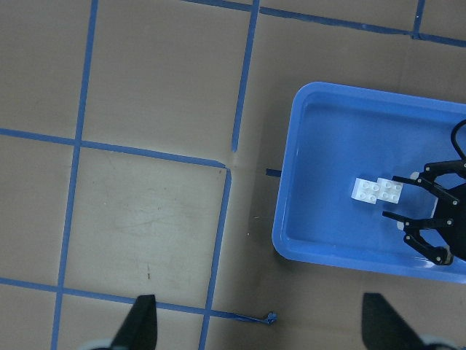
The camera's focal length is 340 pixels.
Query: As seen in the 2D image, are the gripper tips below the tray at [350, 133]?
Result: yes
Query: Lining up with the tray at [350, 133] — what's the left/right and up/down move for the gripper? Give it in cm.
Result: right: 16.6 cm, then up: 8.6 cm
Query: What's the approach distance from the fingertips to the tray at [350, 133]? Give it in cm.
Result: 37.0 cm
